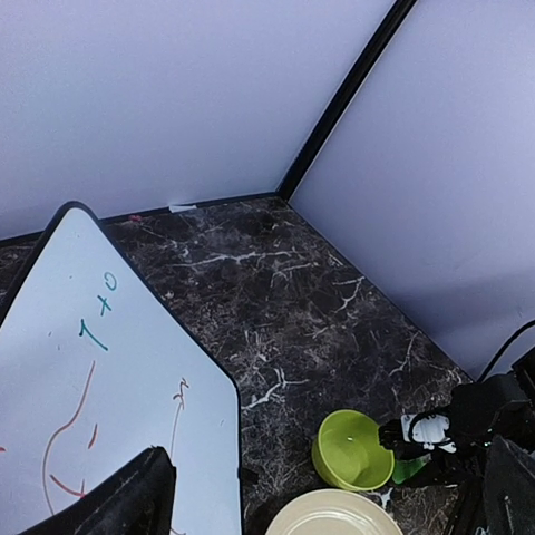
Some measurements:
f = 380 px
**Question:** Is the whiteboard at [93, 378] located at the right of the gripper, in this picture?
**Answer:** Nope

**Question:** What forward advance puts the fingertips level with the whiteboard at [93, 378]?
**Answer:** About 4.1 in along the axis.

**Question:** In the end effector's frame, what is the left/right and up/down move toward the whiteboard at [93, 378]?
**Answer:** Move the gripper 6.1 in left and 2.6 in down.

